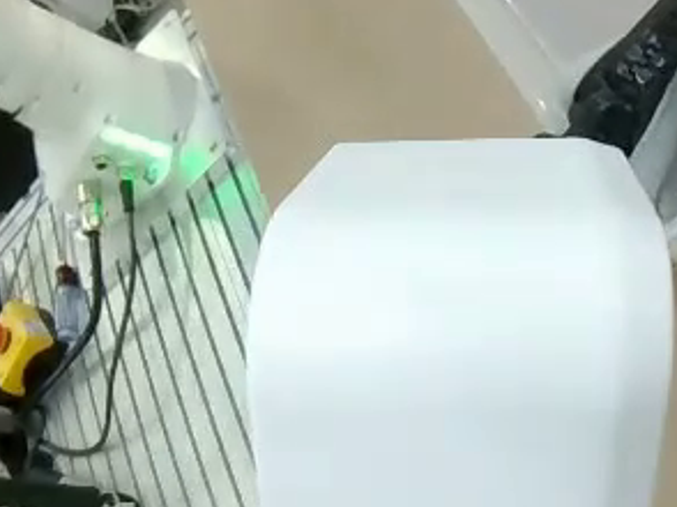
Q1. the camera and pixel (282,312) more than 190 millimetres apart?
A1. no

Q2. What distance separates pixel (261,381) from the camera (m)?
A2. about 0.083 metres

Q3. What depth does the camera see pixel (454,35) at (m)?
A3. about 0.463 metres

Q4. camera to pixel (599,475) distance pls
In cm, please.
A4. about 7.9 centimetres

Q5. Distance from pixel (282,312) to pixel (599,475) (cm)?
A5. about 3.6 centimetres

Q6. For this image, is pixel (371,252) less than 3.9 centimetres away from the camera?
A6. no

